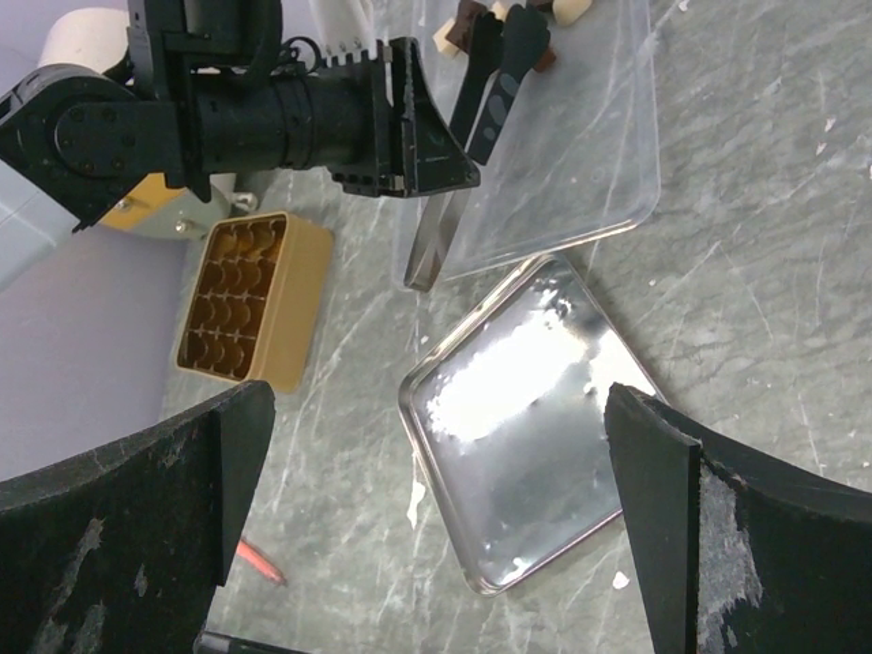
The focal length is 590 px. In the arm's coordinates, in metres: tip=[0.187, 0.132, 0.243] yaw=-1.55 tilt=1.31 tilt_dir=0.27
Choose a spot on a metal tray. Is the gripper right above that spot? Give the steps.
Metal tray: at (503, 394)
Spot straight below the gripper: (748, 469)
Gap right in the image ≈ -0.160 m
Gap up in the image ≈ 0.064 m
Image right, in the arm's axes = (cos(yaw), sin(yaw)) = (cos(-1.55), sin(-1.55)) = (0.021, -1.000)
Image up, in the arm's axes = (-sin(yaw), cos(yaw)) = (1.000, 0.021)
Move = gap right · image right + gap up · image up = -0.160 · (0.021, -1.000) + 0.064 · (1.000, 0.021) = (0.061, 0.161) m
Target = tip + move = (0.187, 0.132) + (0.061, 0.161) = (0.248, 0.293) m
Distance to move = √(0.061² + 0.161²) = 0.172 m
Lined up (within 0.02 m)? 0.172 ≥ 0.02, so no
